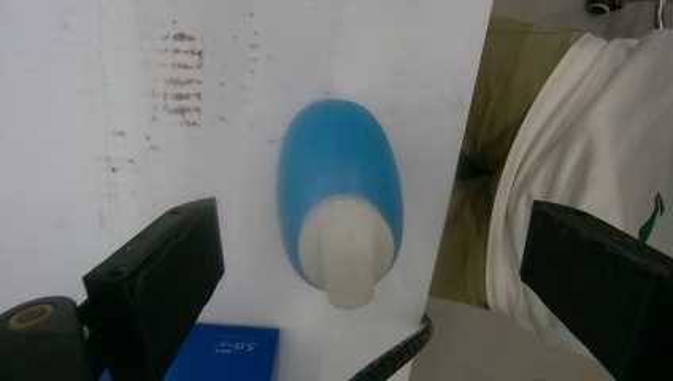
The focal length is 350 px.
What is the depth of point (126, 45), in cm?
27.4
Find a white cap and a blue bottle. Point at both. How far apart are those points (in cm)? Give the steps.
White cap: pixel (346, 243), depth ≈ 11.2 cm
Blue bottle: pixel (340, 191), depth ≈ 13.1 cm
Difference across the image ≈ 1.7 cm
Depth difference = 13.1 − 11.2 = 1.9 cm
Distance = √(difference across the image² + depth difference²) = √(1.7² + 1.9²) = 2.5 cm
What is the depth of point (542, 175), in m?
0.38
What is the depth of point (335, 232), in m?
0.11
